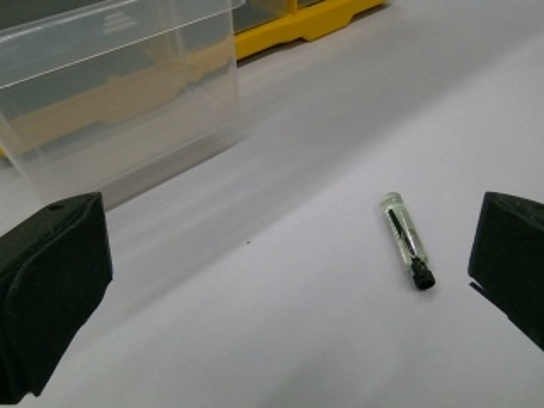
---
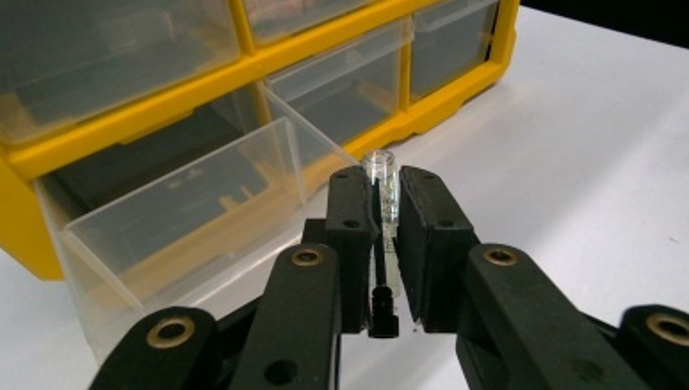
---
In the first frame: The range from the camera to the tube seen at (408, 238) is 177mm.
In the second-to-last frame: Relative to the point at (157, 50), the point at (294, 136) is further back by 82mm.
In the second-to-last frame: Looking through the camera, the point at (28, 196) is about 212mm away.
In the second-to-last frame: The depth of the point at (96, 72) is 145mm.
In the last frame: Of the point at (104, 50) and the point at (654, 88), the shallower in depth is the point at (104, 50).
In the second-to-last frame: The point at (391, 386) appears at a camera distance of 133mm.
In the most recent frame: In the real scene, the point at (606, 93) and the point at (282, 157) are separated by 335mm, point to point.
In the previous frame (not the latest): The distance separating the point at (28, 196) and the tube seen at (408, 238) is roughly 212mm.
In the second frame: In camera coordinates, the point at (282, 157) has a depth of 215mm.
